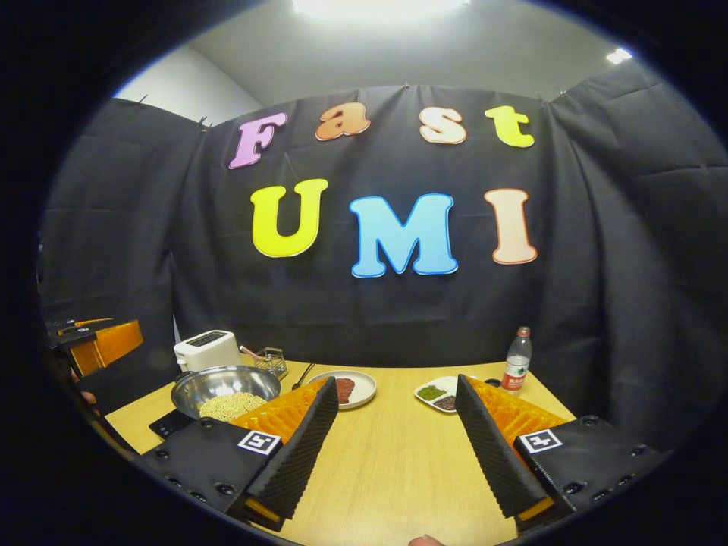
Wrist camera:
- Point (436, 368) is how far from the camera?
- It's 74.0cm away.
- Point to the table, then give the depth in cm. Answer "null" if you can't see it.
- (395, 462), 32.2cm
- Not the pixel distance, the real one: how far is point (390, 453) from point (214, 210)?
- Around 119.4cm, point to point.
